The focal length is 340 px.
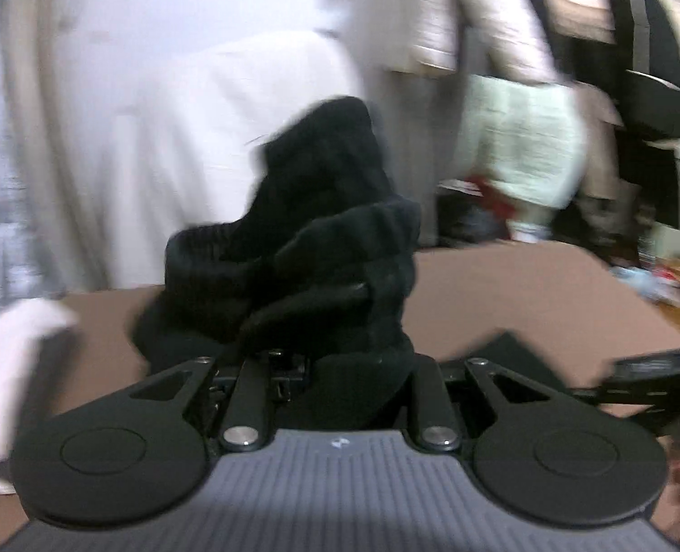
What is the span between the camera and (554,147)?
0.87 meters

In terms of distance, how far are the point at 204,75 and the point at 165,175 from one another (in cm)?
29.9

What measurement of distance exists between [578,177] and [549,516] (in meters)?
1.23

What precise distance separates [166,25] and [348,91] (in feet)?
2.61

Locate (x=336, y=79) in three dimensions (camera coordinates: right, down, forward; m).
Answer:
(-0.010, -0.531, 0.805)

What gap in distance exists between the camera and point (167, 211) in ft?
2.87

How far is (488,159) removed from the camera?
0.96 meters

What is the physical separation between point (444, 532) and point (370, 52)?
1.26m

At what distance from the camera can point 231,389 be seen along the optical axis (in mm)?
89

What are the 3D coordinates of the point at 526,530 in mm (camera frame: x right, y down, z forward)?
(30, 41, 36)

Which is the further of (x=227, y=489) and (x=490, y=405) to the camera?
(x=490, y=405)

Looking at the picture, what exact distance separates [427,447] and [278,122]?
892mm

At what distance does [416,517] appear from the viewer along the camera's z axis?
0.04 metres

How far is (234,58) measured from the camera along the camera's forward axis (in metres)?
0.75

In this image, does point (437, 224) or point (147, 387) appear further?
point (437, 224)

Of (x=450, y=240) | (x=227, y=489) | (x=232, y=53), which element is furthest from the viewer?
(x=450, y=240)

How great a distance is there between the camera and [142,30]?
0.86m

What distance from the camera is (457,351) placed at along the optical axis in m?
0.50

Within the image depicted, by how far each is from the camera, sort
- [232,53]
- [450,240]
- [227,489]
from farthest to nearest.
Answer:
[450,240]
[232,53]
[227,489]

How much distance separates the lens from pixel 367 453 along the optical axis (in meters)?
0.06

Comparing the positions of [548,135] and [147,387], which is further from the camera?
[548,135]

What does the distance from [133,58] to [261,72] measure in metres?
0.66

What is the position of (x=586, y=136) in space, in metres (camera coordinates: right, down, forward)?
(0.843, -0.482, 0.857)
